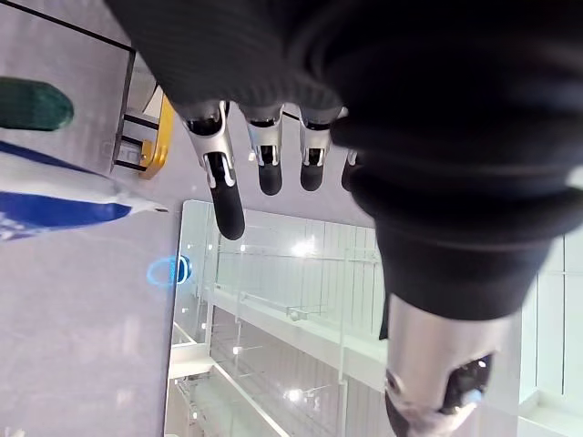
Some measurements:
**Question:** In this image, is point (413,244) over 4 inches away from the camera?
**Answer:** no

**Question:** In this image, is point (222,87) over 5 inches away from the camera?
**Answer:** no

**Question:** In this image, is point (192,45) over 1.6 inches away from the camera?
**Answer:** yes

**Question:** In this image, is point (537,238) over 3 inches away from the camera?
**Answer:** no

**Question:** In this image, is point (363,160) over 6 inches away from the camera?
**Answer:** no

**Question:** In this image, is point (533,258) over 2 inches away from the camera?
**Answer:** yes

